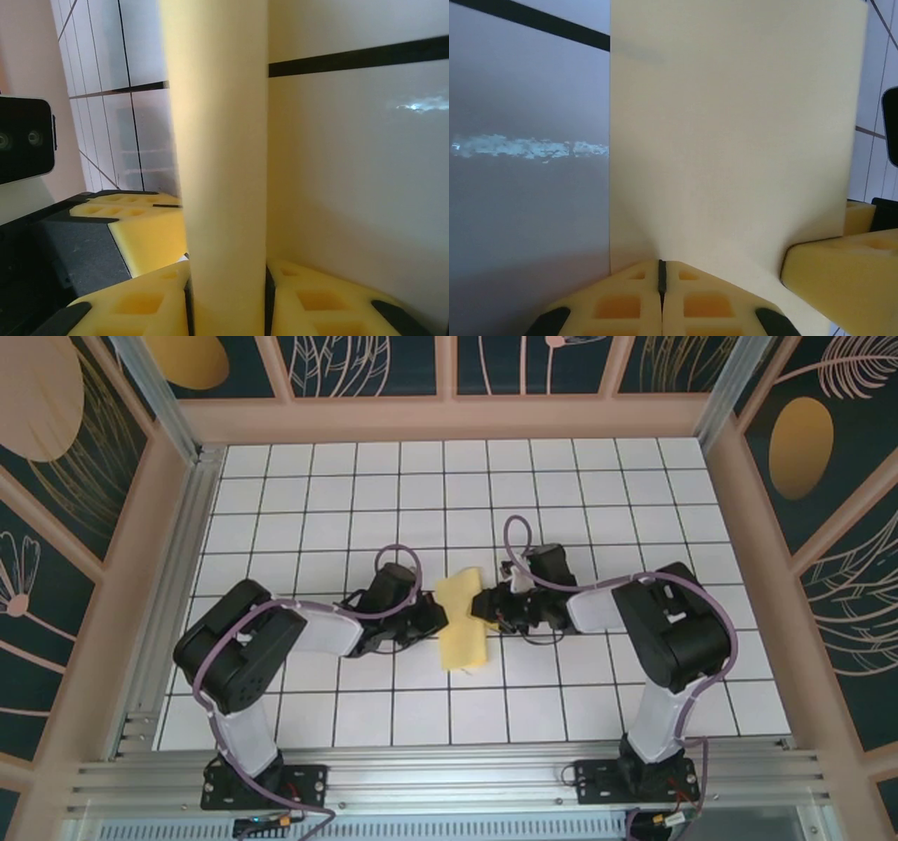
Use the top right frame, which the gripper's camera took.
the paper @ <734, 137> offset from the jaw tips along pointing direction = 3.0 centimetres
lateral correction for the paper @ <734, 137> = Right
